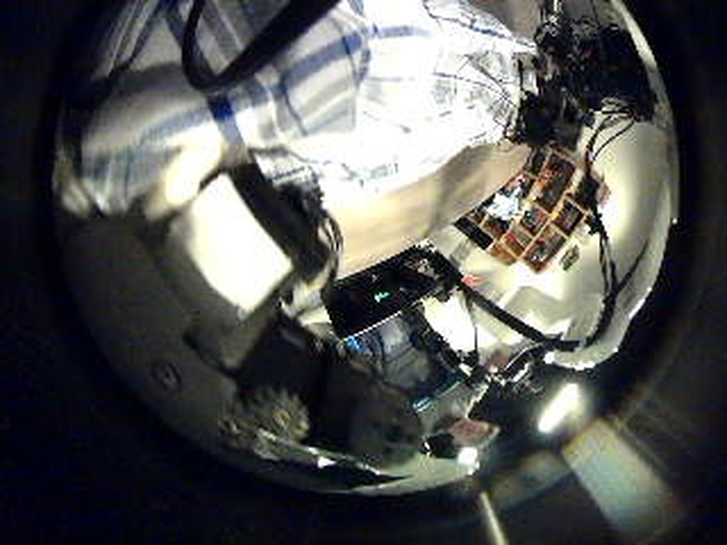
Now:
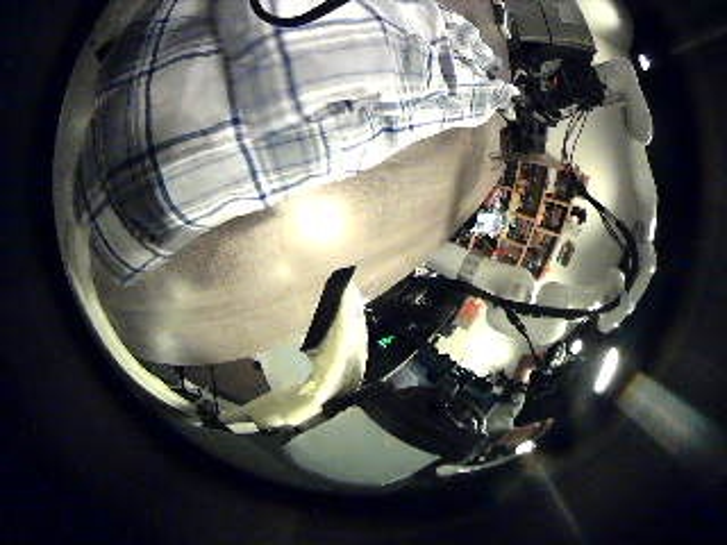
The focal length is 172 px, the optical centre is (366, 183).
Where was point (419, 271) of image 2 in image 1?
[419, 245]
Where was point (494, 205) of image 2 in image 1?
[513, 190]
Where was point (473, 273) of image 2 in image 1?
[463, 259]
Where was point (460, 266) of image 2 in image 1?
[454, 249]
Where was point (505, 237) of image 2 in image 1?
[518, 222]
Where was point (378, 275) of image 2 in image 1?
[376, 250]
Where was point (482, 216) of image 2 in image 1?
[500, 198]
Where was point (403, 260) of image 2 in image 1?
[399, 241]
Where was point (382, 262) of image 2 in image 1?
[381, 242]
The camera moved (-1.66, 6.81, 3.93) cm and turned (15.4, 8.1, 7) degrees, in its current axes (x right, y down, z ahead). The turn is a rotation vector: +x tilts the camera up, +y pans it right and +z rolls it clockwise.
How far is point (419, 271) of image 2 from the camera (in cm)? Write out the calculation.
In image 1: (419, 245)
Lens distortion: too large to triangulate
Estimated depth ~ 46.4 cm
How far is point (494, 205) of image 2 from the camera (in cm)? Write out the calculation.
In image 1: (513, 190)
Lens distortion: too large to triangulate
Estimated depth ~ 146.8 cm
